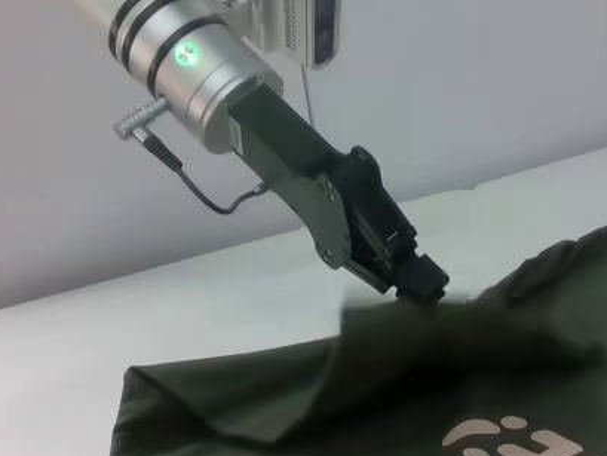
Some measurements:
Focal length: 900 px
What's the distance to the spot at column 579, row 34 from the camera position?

Around 101.6 centimeters.

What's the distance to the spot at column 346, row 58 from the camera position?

Around 93.2 centimeters.

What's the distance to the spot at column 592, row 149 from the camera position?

Around 105.0 centimeters.

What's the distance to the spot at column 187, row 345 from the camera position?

Around 67.6 centimeters.

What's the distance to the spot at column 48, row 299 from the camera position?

Around 85.2 centimeters.

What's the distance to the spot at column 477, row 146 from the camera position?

Around 99.9 centimeters.

